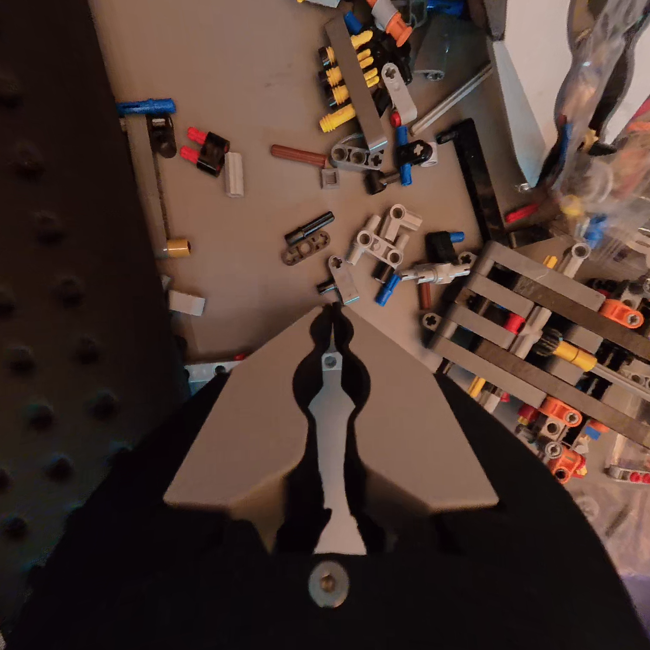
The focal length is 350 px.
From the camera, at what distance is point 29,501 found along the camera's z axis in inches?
5.44

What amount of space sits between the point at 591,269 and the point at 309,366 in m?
0.17

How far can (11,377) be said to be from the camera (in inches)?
5.22

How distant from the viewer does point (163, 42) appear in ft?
0.49

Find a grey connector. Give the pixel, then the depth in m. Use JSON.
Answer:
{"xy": [342, 280], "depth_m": 0.160}

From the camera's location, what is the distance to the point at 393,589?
0.05 m

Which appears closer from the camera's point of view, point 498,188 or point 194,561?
point 194,561

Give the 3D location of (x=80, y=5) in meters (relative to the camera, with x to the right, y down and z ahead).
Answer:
(-0.086, -0.112, 0.132)

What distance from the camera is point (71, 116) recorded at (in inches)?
5.06

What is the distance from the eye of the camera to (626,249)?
151 mm

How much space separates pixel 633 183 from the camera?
0.460 feet

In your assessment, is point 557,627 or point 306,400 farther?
point 306,400

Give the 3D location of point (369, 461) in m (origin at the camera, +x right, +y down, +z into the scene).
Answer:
(0.009, 0.028, 0.070)

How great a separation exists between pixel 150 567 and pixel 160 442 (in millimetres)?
26

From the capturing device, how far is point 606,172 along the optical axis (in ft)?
0.44

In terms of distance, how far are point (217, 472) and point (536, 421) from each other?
0.15 meters

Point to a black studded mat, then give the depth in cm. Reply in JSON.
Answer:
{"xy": [5, 193], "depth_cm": 12.6}

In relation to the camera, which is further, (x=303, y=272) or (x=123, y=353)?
(x=303, y=272)

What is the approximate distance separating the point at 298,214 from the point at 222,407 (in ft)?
0.34
